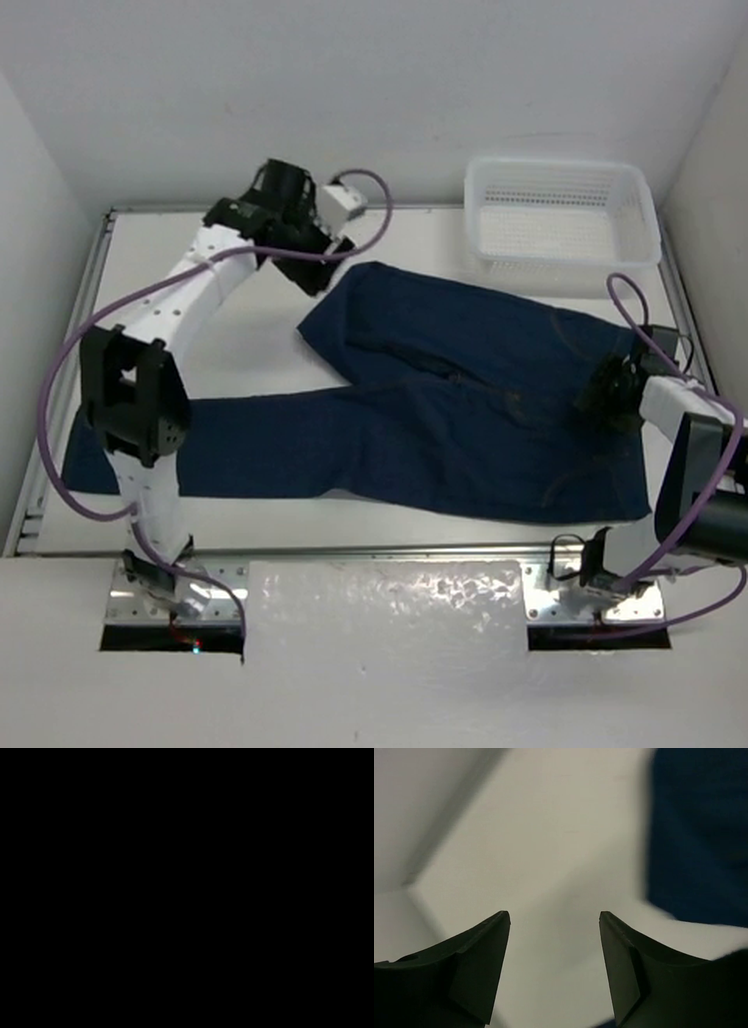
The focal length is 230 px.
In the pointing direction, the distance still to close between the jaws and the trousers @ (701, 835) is 14.2 centimeters.
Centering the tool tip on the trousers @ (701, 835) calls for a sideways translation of 17.3 centimeters right.
